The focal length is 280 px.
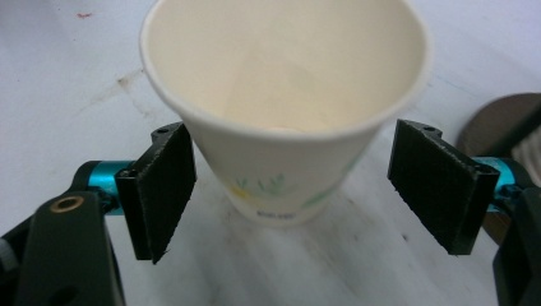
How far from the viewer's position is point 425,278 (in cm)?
11.0

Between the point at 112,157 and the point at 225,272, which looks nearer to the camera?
the point at 225,272

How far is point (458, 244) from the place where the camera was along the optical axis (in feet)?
0.235

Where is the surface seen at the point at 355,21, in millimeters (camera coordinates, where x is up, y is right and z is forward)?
(41, 27, 87)

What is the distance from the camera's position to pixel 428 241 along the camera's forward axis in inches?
4.66

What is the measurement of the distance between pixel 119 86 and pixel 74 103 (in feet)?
0.088

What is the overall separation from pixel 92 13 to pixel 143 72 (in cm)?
9.2

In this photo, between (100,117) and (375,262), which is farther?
(100,117)

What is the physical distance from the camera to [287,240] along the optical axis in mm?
119

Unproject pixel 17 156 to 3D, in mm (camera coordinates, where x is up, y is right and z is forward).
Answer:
(-2, -132, 143)

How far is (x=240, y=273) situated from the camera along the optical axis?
4.38 inches

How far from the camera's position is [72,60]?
0.186 m

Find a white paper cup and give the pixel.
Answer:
[287,107]

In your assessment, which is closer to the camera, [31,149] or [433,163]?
[433,163]

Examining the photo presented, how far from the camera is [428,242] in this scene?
118 mm

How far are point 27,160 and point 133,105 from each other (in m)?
0.059

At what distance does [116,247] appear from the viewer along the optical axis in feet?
0.382

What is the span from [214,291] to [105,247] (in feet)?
0.218
